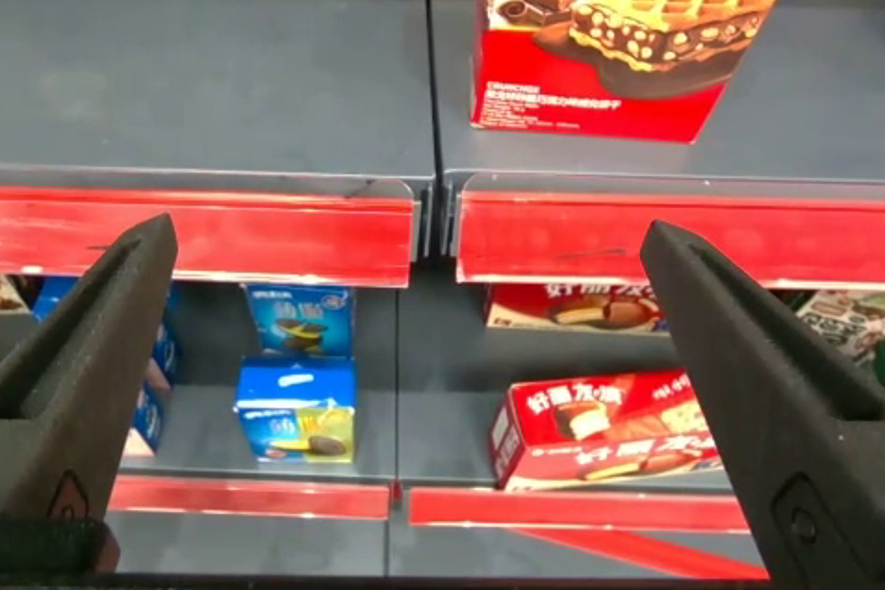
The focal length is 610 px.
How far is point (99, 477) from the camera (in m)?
0.09
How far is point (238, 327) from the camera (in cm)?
65.4
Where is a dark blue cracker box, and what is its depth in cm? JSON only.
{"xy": [295, 392], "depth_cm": 48.8}
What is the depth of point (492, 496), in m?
0.57
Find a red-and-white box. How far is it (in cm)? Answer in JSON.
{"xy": [626, 4], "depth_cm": 21.2}
